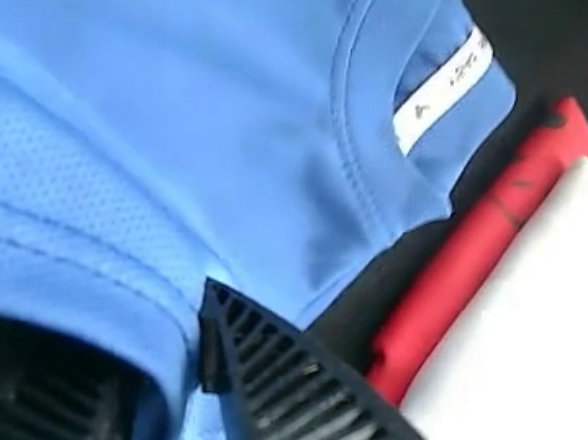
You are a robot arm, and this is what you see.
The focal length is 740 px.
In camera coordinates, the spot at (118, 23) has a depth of 146 mm.
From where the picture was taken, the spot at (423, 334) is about 220 mm away.
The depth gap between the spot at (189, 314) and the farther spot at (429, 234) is 115 mm.
